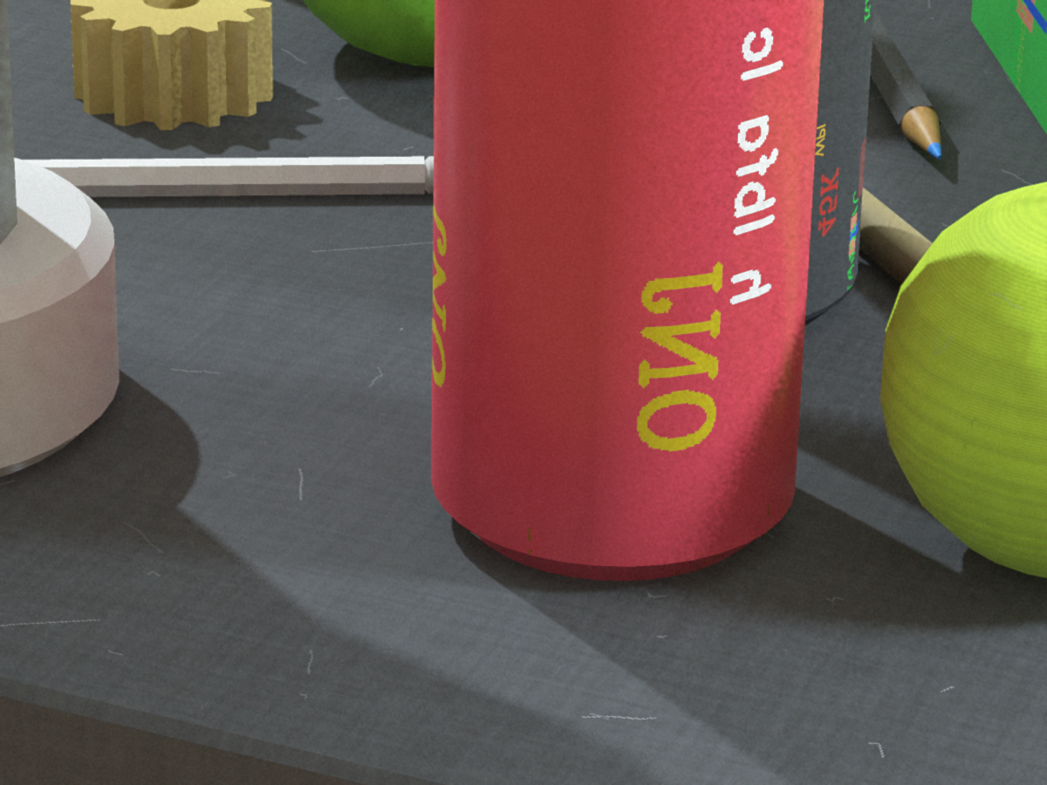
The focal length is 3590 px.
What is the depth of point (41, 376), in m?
0.613
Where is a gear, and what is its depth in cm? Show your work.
Location: (172, 58)
Edge pixels: (73, 64), (271, 64)
Apparent span = 271 - 73 = 198 px
Actual span ~ 4.3 cm
Depth = focal length * actual span / apparent span = 3590 * 4.3 / 198 = 78.0 cm
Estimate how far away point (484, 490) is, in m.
0.587
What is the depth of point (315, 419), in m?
0.642
